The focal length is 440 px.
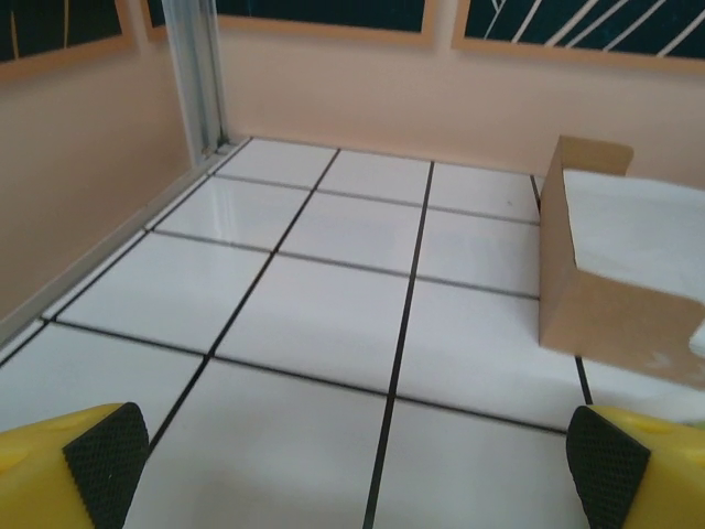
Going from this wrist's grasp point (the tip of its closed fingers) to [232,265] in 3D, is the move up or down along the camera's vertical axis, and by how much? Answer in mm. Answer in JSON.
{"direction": "up", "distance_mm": 36}

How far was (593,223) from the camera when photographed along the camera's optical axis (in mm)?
308

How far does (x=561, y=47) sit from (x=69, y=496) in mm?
480

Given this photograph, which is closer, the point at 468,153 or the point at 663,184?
the point at 663,184

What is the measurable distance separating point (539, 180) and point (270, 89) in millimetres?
306

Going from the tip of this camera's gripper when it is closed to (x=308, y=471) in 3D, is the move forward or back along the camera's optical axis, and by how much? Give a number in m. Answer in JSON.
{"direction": "forward", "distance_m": 0.092}

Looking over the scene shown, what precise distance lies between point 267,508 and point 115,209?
0.31 metres

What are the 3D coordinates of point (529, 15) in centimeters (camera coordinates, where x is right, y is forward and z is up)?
(16.5, 39.7, 23.1)

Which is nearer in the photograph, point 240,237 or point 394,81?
point 240,237

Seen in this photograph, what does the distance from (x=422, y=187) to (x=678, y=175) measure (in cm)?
27.3

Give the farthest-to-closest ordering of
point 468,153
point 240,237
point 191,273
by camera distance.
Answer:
point 468,153, point 240,237, point 191,273

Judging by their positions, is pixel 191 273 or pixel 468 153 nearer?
pixel 191 273

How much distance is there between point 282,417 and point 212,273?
12.2 centimetres

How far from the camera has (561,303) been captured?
0.23m

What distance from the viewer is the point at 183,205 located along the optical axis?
14.20 inches

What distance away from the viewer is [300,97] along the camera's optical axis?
1.601ft

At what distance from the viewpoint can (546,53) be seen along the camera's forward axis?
0.41 m

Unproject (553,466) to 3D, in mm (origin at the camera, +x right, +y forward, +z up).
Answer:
(91, 192, -89)

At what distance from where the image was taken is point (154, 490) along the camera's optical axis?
17.6cm

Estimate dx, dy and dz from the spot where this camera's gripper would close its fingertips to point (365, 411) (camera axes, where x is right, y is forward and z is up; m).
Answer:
(0.006, 0.117, -0.036)

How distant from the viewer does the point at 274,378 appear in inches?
8.83

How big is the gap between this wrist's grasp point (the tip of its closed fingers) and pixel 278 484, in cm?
10.8

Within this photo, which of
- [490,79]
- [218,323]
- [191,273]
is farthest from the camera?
[490,79]

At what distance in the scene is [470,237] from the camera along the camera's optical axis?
341 mm

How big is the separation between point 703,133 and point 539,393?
36.7 centimetres

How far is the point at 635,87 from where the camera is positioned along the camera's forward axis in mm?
409

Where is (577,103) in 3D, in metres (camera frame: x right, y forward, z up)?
(0.225, 0.427, 0.162)
